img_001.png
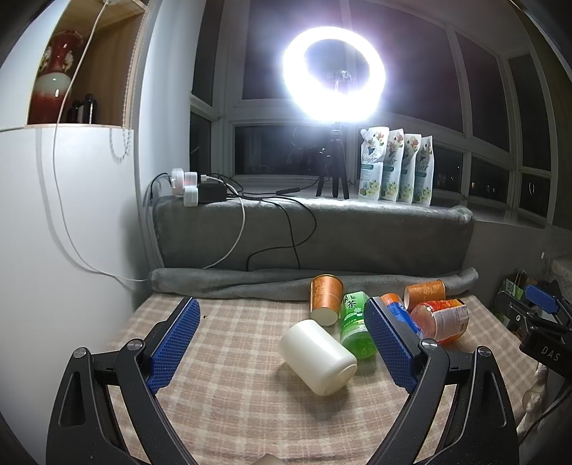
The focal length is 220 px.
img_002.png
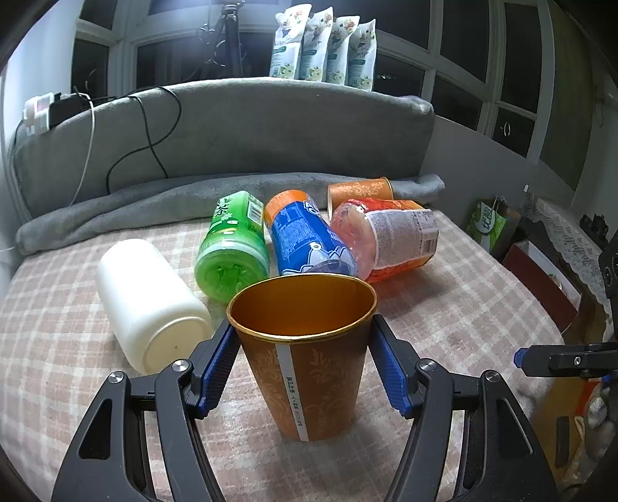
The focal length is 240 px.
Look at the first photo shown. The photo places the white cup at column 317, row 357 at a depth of 24 centimeters.
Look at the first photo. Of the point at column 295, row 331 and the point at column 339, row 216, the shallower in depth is the point at column 295, row 331.
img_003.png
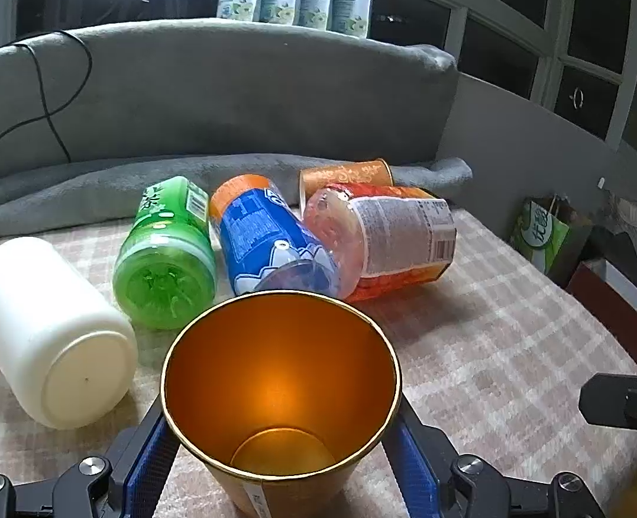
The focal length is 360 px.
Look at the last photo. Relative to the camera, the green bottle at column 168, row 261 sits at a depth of 19 centimeters.
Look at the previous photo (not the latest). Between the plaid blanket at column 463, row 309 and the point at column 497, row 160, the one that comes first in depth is the plaid blanket at column 463, row 309.
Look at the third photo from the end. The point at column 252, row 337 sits 35 centimeters from the camera.
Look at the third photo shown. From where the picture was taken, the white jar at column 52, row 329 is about 12 centimeters away.
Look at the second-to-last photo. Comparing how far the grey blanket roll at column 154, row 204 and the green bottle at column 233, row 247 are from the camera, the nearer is the green bottle.
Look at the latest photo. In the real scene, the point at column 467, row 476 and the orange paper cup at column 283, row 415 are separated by 10 centimeters, point to point.
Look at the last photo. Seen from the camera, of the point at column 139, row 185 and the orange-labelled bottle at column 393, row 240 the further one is the point at column 139, row 185.
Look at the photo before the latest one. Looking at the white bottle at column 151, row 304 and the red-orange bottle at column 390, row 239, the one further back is the red-orange bottle.
